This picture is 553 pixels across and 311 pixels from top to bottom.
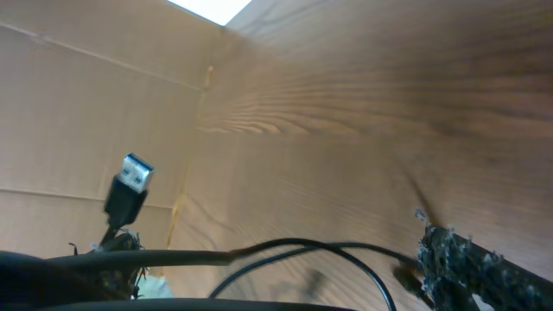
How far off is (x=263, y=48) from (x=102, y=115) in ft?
1.647

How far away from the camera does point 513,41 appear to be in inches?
7.71

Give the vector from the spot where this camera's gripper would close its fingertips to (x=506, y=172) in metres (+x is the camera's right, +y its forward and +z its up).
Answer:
(0.154, 0.088, 0.023)

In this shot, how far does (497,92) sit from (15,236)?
38.63 inches

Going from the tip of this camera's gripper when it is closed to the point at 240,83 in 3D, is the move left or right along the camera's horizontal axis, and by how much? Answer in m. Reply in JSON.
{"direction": "left", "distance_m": 0.075}

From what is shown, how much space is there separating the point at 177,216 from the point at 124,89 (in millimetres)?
397

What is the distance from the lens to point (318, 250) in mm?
314

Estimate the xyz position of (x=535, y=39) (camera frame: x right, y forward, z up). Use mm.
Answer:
(175, 186, 77)

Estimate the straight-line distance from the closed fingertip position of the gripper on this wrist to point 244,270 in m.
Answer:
0.378

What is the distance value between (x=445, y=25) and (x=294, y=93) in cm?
22.3

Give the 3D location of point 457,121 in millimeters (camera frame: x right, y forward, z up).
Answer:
(143, 216, 25)

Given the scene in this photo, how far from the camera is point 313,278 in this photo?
31.1cm

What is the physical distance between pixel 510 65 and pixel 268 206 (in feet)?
1.051

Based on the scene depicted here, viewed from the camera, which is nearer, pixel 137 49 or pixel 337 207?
pixel 337 207

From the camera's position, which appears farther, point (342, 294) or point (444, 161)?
point (342, 294)

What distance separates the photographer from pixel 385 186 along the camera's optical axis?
0.258 meters

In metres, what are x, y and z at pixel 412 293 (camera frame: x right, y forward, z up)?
(0.108, 0.216, -0.109)

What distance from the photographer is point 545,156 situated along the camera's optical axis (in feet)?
0.553

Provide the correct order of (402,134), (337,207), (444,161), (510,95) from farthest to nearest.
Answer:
(337,207), (402,134), (444,161), (510,95)

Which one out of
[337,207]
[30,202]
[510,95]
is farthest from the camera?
[30,202]

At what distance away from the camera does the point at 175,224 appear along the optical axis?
32.95 inches

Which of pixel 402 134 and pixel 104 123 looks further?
pixel 104 123

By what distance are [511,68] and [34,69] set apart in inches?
35.97

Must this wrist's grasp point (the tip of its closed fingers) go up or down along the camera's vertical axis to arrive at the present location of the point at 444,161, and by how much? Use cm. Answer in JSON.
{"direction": "up", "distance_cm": 2.9}

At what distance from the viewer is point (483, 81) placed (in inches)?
8.13

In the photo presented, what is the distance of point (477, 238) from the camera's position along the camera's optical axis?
7.41 inches

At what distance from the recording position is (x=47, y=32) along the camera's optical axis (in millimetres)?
690
